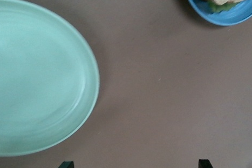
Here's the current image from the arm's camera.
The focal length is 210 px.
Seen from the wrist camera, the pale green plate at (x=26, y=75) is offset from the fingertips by 15.0cm left.
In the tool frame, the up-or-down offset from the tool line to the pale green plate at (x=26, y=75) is 6.6cm up.
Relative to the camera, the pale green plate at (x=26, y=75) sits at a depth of 26.7cm.
